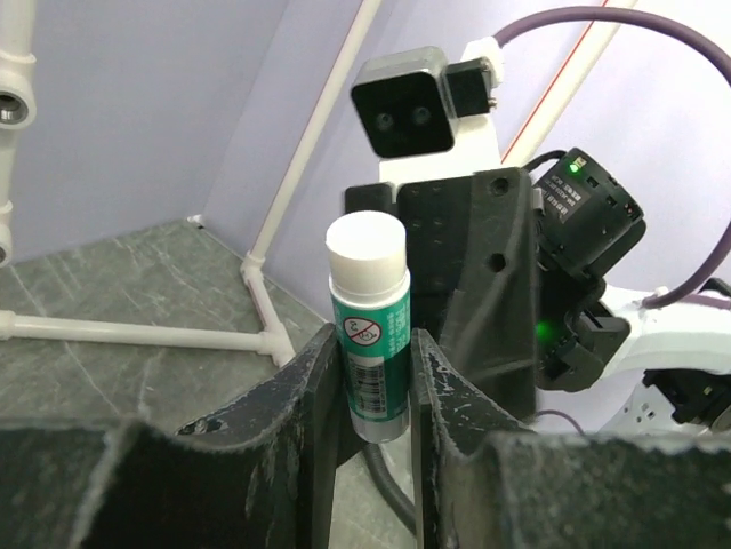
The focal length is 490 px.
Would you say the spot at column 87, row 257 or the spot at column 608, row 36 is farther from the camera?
the spot at column 87, row 257
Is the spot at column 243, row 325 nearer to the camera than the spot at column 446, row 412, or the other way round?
the spot at column 446, row 412
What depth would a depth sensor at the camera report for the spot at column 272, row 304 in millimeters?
approx. 878 mm
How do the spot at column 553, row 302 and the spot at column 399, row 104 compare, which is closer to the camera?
the spot at column 399, row 104
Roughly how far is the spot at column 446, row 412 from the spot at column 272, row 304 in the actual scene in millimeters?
approx. 815 mm
